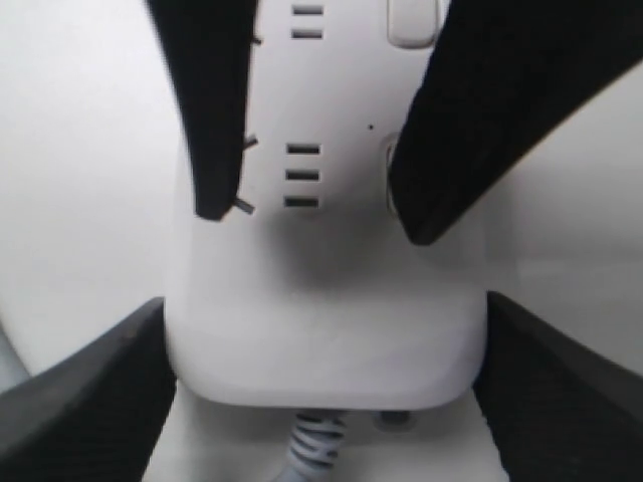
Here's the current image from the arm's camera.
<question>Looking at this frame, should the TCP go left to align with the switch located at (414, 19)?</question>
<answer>no</answer>
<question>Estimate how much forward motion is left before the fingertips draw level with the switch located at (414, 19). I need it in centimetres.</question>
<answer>around 2.7 centimetres</answer>
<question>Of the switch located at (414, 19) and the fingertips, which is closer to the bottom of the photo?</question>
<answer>the fingertips</answer>
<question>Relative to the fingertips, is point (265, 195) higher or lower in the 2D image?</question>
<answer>higher</answer>
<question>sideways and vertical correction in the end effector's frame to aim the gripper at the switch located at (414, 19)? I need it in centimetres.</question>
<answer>right: 2.1 centimetres, then up: 7.5 centimetres</answer>
